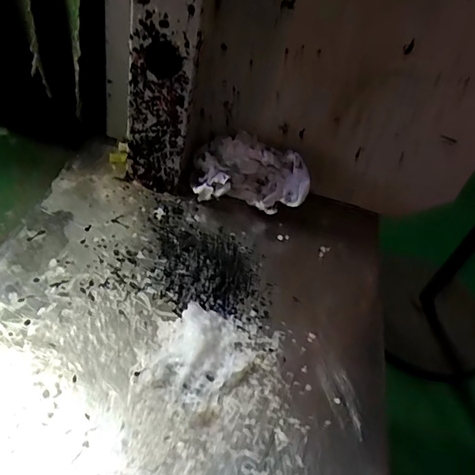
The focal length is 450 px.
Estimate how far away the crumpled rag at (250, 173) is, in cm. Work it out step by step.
Edge pixels: (193, 161), (310, 183)
Actual size: about 8.5 cm
Size in the image = sqrt((310 - 193)^2 + (183 - 161)^2) = 119 px
Depth = focal length * actual size / size in the image = 450 * 8.5 / 119 = 32.1 cm
